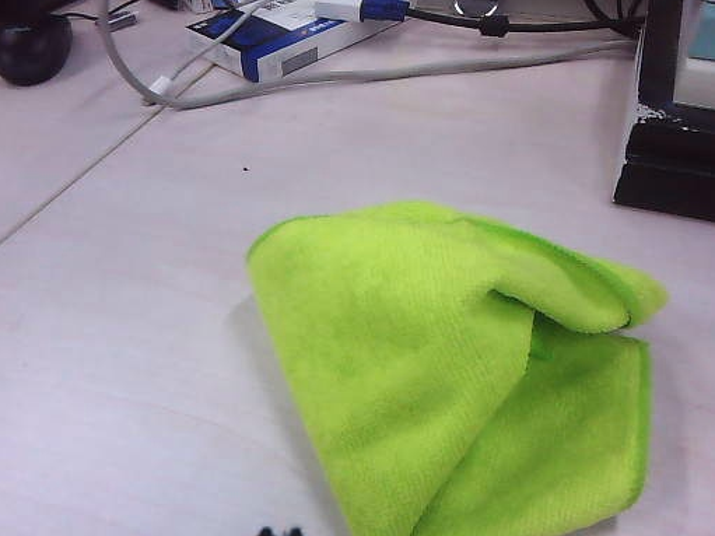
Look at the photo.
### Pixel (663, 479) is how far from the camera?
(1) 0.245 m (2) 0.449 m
1

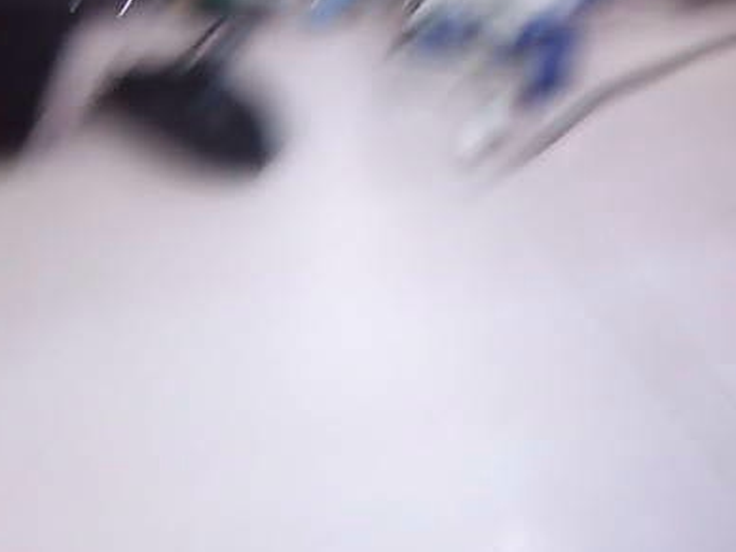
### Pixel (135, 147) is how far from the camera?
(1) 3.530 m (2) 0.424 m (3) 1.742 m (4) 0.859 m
2

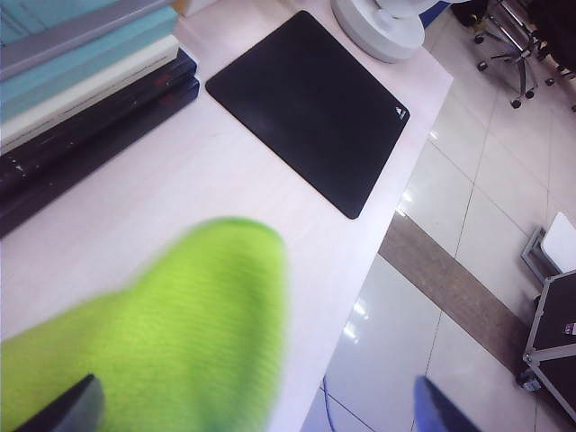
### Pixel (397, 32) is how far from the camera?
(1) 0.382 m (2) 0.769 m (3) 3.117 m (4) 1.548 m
2

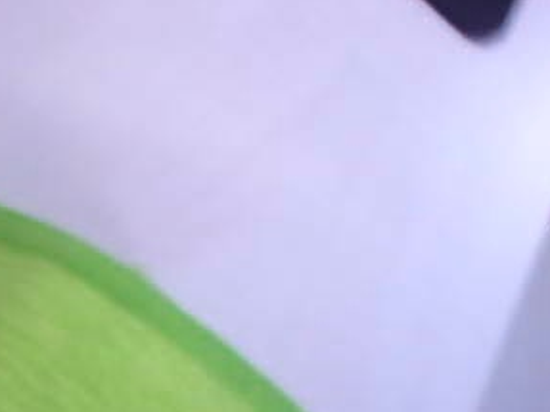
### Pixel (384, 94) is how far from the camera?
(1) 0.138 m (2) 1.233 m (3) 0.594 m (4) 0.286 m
4

